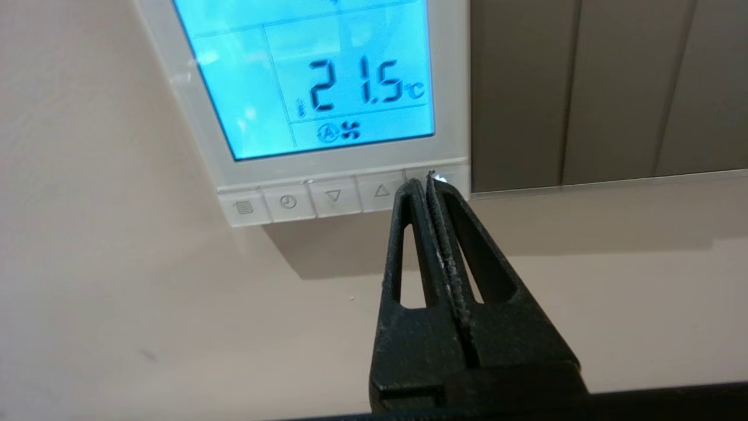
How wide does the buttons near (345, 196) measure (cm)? 1.6 centimeters
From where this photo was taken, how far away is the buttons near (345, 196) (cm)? 13.1 centimeters
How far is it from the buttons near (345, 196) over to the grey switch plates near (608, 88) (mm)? 89 millimeters
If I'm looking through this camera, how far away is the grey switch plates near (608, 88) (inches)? 4.4 inches
